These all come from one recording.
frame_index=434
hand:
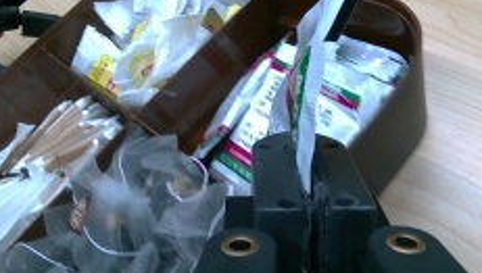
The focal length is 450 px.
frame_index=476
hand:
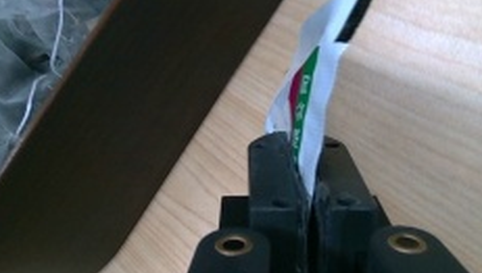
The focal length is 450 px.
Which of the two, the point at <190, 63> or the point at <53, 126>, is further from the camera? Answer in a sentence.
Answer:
In terms of distance to the camera, between the point at <190, 63> and the point at <53, 126> the larger belongs to the point at <190, 63>.
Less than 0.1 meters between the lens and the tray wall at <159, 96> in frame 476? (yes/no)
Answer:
No
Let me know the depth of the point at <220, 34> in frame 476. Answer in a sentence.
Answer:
The distance from the camera to the point at <220, 34> in frame 476 is 0.16 meters.
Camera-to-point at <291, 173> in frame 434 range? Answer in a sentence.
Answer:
The scene depth at the point at <291, 173> in frame 434 is 0.09 meters.
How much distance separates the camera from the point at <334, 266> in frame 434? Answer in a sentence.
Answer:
The scene depth at the point at <334, 266> in frame 434 is 0.08 meters.
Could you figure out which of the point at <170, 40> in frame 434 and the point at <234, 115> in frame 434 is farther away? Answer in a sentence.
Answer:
Comparing the point at <234, 115> in frame 434 and the point at <170, 40> in frame 434, the more distant object is the point at <170, 40> in frame 434.
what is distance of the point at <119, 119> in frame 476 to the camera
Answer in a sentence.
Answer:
The scene depth at the point at <119, 119> in frame 476 is 0.14 meters.
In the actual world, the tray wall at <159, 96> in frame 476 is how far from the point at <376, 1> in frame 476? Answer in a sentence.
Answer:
The real-world distance between the tray wall at <159, 96> in frame 476 and the point at <376, 1> in frame 476 is approximately 0.08 meters.
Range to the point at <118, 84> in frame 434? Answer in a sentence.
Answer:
From the lens, the point at <118, 84> in frame 434 is about 0.30 meters away.
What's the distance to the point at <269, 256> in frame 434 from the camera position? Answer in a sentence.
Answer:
The point at <269, 256> in frame 434 is at a depth of 0.07 meters.
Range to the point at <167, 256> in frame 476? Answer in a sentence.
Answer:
The point at <167, 256> in frame 476 has a depth from the camera of 0.16 meters.
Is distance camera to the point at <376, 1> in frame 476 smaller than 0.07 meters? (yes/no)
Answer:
No
